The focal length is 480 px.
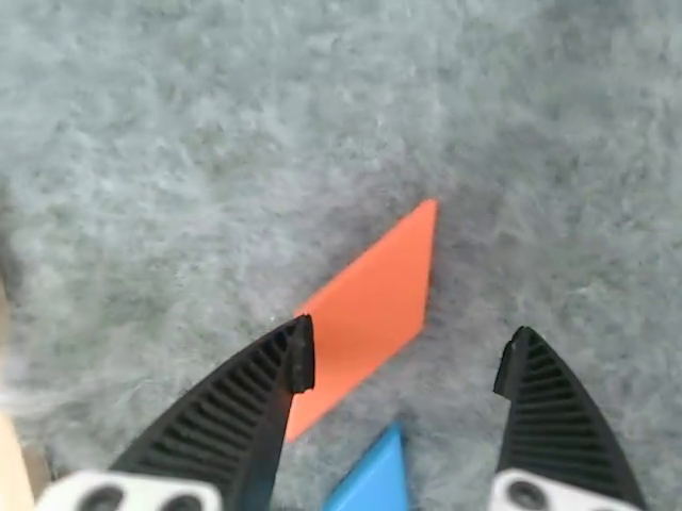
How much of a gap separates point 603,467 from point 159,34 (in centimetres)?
14.3

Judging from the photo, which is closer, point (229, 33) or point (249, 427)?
point (249, 427)

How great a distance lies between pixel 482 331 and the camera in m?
0.137

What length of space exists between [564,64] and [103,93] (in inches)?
4.96

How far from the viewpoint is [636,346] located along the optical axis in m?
0.138

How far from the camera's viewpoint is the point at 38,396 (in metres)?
0.134

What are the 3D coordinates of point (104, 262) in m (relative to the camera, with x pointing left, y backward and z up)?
(0.068, -0.133, -0.002)

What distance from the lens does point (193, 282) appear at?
5.28 inches

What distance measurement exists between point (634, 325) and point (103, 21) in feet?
0.556

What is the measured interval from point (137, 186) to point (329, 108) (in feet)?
0.187

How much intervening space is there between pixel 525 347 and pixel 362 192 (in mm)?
58

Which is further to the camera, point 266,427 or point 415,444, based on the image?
point 415,444

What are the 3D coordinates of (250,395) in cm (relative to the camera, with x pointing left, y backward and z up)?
(2.0, -9.6, -2.8)

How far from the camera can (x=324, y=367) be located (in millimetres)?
130

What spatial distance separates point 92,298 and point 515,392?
0.112m

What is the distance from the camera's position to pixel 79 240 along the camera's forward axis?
0.436 ft

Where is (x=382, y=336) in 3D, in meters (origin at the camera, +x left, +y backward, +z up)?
(-0.008, -0.130, -0.022)

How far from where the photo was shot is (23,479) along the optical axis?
13.0cm

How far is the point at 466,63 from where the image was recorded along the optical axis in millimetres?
132

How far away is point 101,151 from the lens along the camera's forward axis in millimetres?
132
